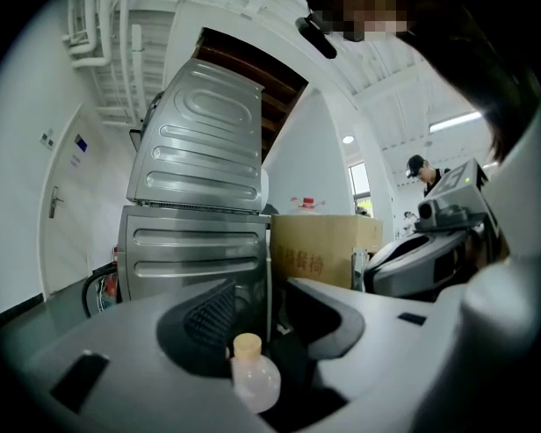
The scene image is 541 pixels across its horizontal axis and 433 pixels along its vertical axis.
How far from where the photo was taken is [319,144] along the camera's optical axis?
121.2cm

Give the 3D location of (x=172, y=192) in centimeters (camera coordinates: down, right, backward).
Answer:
(-7.1, -29.2, -33.9)

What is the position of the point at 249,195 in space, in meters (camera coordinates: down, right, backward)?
(-0.081, -0.079, -0.499)

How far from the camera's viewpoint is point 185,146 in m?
0.369

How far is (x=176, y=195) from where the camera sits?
1.137ft

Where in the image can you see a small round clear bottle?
[253, 381]

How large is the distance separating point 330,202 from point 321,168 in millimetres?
353

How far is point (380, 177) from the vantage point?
54.78 inches

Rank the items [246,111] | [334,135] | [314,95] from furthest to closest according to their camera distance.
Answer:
[314,95], [334,135], [246,111]

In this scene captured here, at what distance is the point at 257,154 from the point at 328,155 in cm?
89.2

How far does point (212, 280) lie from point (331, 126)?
1.506 meters

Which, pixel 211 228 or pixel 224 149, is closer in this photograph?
pixel 211 228

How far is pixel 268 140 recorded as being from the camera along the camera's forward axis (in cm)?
167.3

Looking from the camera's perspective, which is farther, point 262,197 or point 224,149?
point 262,197

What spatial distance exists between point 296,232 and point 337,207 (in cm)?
59.8

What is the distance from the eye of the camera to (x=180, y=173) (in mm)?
356

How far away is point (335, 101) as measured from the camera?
1.244 meters

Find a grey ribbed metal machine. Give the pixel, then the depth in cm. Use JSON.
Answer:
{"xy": [199, 208], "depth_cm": 39.4}

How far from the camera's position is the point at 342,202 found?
103.0 centimetres
